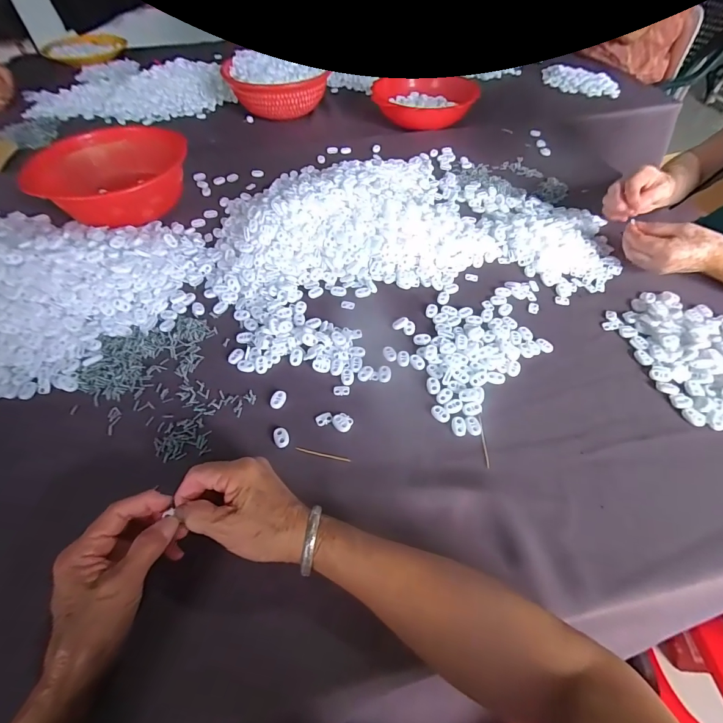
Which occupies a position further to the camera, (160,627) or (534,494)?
(534,494)

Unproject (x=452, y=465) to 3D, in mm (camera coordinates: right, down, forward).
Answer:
(95, 109, 395)

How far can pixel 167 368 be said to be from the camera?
46.8 centimetres

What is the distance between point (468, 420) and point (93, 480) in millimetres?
407

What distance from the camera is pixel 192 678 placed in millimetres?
306

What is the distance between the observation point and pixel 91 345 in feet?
1.54

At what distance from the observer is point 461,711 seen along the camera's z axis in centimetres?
33.1

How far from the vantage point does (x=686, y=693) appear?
0.62 m

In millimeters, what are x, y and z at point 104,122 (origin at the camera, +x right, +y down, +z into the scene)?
(-648, -603, 951)

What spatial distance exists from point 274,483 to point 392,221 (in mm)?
425

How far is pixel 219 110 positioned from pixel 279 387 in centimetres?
91.2

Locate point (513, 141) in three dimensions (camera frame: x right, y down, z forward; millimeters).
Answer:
(346, -502, 859)

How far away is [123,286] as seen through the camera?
0.51 metres

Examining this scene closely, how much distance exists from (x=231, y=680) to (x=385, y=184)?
0.65 m

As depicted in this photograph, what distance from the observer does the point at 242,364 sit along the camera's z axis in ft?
1.53

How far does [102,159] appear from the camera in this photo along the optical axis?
66.8cm

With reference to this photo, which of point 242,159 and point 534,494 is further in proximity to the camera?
point 242,159

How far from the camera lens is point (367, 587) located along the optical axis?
0.919ft

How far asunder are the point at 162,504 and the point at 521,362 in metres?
0.42

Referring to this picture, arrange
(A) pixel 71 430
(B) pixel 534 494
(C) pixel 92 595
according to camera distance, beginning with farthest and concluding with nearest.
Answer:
(A) pixel 71 430 → (B) pixel 534 494 → (C) pixel 92 595

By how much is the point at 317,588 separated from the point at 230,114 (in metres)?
1.10

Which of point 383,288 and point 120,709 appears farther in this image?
point 383,288

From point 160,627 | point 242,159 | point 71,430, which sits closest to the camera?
point 160,627
